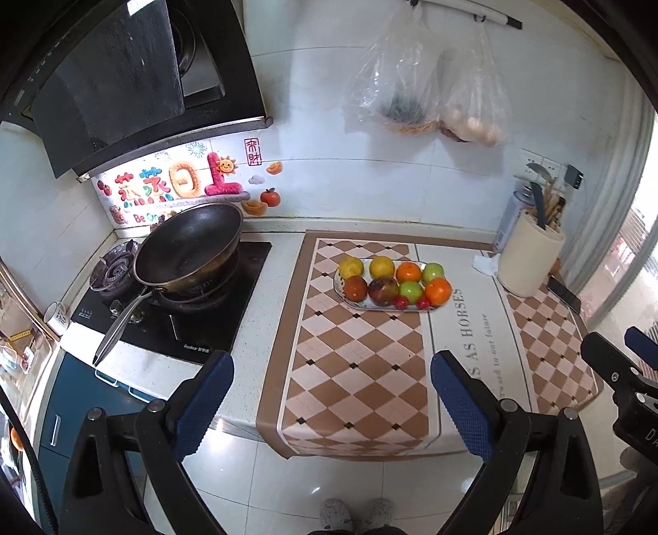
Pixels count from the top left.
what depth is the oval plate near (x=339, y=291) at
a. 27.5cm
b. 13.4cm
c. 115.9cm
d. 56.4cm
d.
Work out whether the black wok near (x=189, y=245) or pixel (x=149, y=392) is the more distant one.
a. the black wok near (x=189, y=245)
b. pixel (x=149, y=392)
a.
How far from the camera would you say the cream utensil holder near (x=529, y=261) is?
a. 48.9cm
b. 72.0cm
a.
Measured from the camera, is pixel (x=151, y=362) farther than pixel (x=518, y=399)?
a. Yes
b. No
a.
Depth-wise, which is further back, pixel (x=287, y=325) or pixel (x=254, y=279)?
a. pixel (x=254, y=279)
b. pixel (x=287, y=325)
a.
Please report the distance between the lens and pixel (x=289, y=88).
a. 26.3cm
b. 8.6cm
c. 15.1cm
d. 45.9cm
d.
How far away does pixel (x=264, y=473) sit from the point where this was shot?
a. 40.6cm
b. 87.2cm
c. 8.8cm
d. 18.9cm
b.
